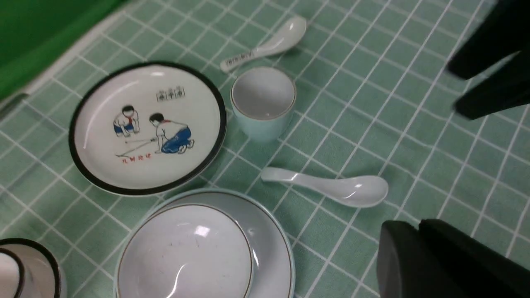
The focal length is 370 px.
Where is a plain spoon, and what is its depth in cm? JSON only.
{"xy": [286, 38], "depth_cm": 53.1}
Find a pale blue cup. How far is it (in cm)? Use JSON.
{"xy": [263, 89], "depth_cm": 43.8}
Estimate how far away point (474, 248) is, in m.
0.093
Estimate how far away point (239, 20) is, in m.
0.572
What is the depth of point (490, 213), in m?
0.428
